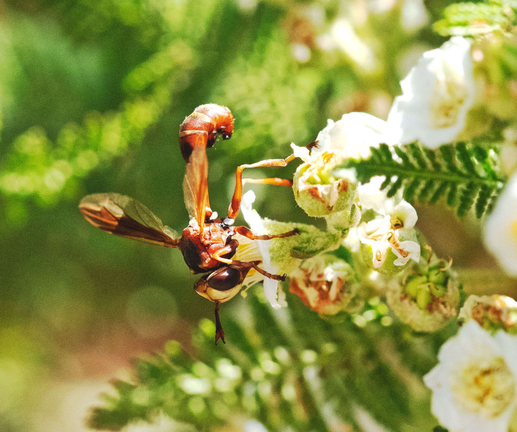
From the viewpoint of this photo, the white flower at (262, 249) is 1.6 inches away.
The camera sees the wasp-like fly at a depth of 1.7 inches.
